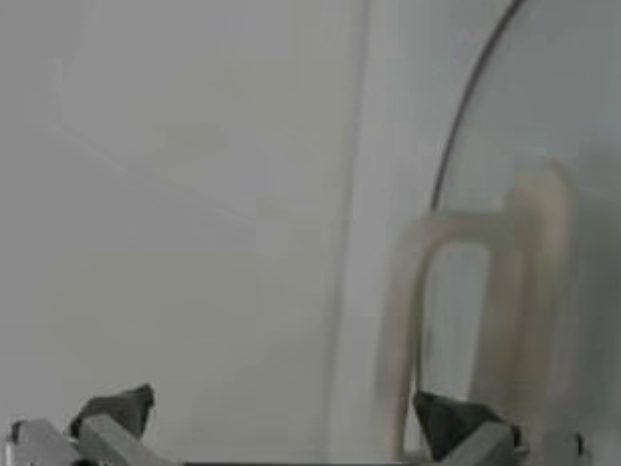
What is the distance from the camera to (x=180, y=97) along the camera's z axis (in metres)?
0.487

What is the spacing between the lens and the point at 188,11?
476mm

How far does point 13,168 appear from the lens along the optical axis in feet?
1.563

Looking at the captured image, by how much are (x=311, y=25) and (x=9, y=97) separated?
0.227 meters

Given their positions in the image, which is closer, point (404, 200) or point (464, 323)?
point (464, 323)

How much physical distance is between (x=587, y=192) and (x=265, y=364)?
365 mm

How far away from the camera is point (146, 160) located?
49.1 centimetres

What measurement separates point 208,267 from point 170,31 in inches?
7.04

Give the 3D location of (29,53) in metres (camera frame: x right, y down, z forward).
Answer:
(-0.203, -0.129, 0.463)

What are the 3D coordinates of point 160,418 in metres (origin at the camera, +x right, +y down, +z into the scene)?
(-0.123, 0.151, 0.533)

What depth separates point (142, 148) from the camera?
0.489 m

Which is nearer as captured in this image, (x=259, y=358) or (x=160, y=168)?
(x=160, y=168)

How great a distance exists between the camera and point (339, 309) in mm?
530

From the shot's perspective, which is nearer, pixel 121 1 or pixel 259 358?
pixel 121 1

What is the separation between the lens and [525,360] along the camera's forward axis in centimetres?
22.4

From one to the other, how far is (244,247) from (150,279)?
7.8 cm

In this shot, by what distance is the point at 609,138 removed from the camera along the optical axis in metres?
0.208
